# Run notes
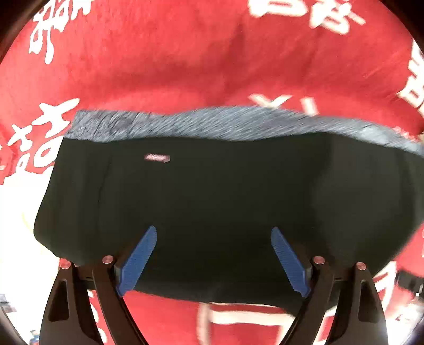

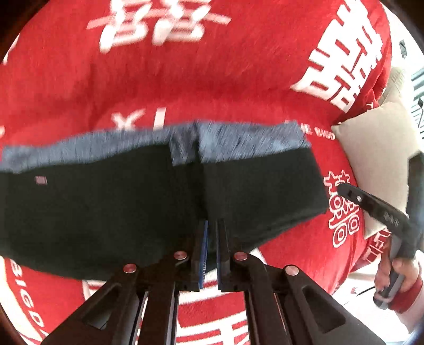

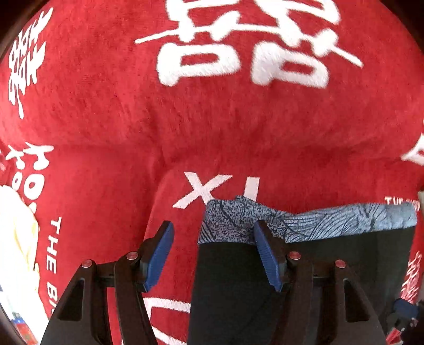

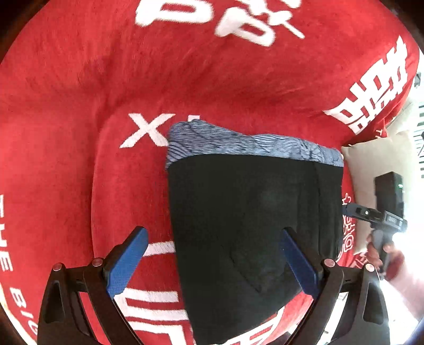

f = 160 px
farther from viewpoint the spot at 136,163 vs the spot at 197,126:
The spot at 136,163.
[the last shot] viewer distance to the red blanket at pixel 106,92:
5.8 in.
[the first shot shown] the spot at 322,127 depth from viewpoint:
5.5 in.
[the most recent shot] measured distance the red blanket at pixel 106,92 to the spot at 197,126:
5.1 in.
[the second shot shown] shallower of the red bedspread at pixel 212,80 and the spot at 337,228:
The red bedspread at pixel 212,80.
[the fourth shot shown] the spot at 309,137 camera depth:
12.5 in.
